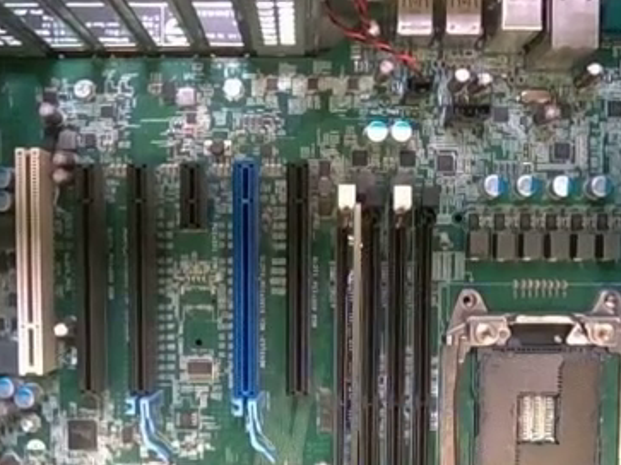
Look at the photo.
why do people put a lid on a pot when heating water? It keeps the heat and steam in, so the water boils faster.
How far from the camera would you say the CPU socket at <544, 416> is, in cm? About 26.2cm
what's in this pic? A close view of a green computer motherboard with expansion slots, memory slots and a CPU socket.
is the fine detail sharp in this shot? No, the image is fairly soft and the small printing on the board can't be read.
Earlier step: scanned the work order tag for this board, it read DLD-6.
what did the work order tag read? The tag read DLD-6.
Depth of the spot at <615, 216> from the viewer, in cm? About 26.8cm
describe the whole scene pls A green motherboard fills most of the view, with a row of expansion slots in white, black and blue on the left and memory slots near the middle. A CPU socket with a metal frame sits at the lower right. Metal slot covers and rear ports run along the top, with some thin red wires nearby.
